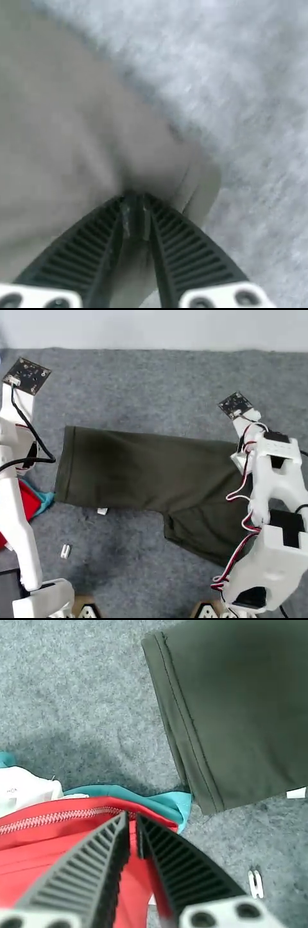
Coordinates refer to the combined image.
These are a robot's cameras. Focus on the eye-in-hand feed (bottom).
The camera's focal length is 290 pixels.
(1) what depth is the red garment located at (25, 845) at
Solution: 20.1 cm
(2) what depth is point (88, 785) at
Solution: 28.1 cm
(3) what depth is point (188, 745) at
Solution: 25.9 cm
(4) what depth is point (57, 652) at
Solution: 27.5 cm
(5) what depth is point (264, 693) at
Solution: 24.4 cm
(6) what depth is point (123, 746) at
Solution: 27.1 cm
